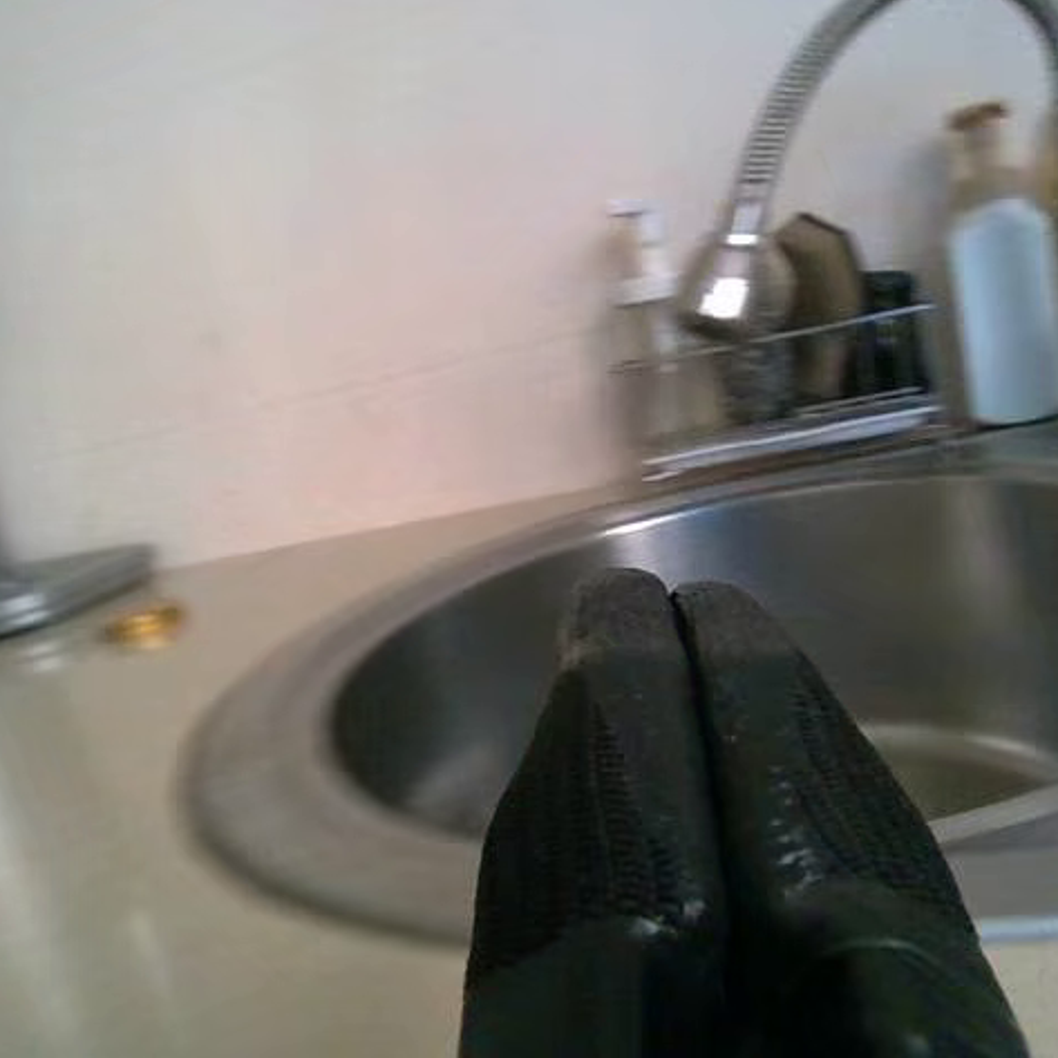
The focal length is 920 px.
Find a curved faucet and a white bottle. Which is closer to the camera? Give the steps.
Curved faucet: pixel (728, 287), depth ≈ 40.7 cm
White bottle: pixel (1000, 235), depth ≈ 53.2 cm
Depths: 40.7 < 53.2
Answer: curved faucet
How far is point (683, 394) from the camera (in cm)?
60.7
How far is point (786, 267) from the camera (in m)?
0.573
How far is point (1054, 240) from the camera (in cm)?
52.2
